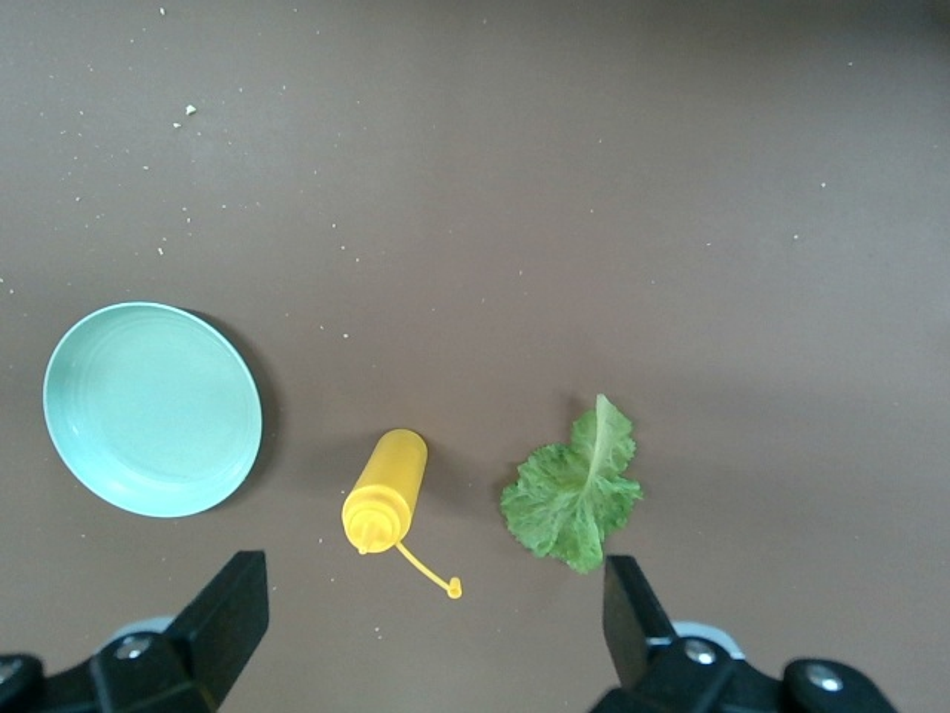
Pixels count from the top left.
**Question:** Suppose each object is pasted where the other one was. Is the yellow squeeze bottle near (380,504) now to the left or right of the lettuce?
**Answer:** right

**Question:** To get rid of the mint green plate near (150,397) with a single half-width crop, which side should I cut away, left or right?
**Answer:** left

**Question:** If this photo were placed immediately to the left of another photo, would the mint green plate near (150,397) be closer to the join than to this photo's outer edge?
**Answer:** no

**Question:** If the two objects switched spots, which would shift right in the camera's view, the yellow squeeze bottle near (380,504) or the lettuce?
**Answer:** the yellow squeeze bottle

